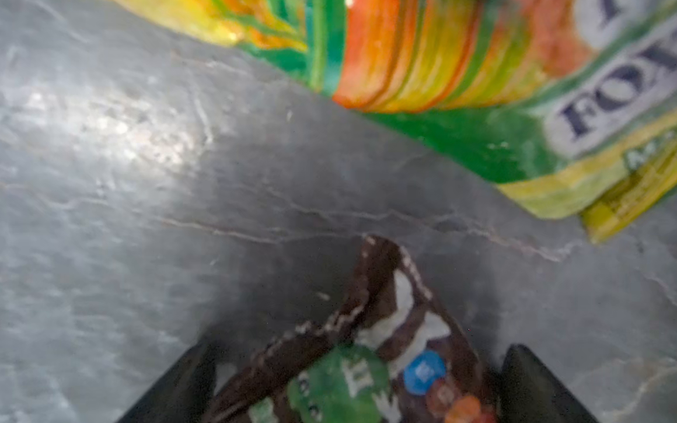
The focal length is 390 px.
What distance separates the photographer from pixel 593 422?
0.07 metres

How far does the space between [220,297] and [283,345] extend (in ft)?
0.06

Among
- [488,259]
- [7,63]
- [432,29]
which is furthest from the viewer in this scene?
[488,259]

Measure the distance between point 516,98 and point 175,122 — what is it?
0.206 ft

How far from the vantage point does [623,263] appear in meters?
0.10

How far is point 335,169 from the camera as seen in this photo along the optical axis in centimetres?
8.3

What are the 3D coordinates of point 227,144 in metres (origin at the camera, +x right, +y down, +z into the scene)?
(-0.022, -0.013, 0.080)

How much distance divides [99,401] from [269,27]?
0.10 meters

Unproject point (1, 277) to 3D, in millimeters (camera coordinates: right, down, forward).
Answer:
(-74, 12, 93)

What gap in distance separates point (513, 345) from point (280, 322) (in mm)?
57

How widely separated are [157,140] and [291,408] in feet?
0.19

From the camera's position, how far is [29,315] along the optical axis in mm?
97

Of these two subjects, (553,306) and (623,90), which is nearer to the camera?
(623,90)

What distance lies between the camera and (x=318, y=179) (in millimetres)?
84

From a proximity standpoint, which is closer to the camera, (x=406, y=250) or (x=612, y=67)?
(x=612, y=67)

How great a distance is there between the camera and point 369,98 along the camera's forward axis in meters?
0.06

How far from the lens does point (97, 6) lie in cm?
6.8

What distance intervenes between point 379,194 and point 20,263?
0.260 ft

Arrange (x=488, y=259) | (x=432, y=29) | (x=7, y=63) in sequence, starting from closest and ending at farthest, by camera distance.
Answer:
(x=432, y=29) → (x=7, y=63) → (x=488, y=259)

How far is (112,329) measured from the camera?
100 millimetres

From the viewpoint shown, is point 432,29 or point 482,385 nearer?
point 432,29

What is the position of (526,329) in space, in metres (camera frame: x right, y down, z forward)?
(0.048, 0.027, 0.103)

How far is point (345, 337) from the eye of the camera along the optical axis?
0.09 m
